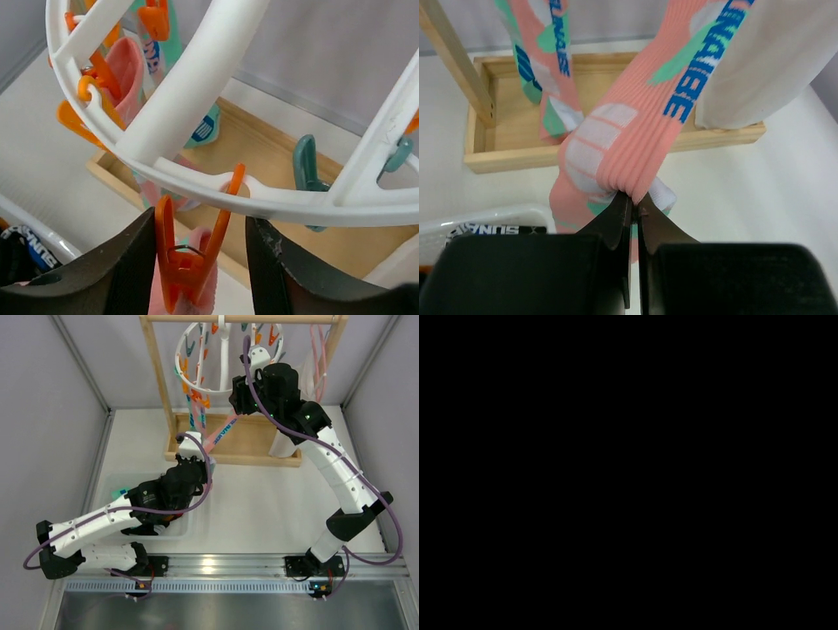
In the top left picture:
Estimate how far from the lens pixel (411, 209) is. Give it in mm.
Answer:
97 millimetres.
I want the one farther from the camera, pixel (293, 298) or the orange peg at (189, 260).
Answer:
The orange peg at (189, 260).
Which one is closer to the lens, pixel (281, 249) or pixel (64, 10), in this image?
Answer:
Pixel (281, 249).
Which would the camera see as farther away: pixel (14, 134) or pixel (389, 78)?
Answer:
Pixel (14, 134).
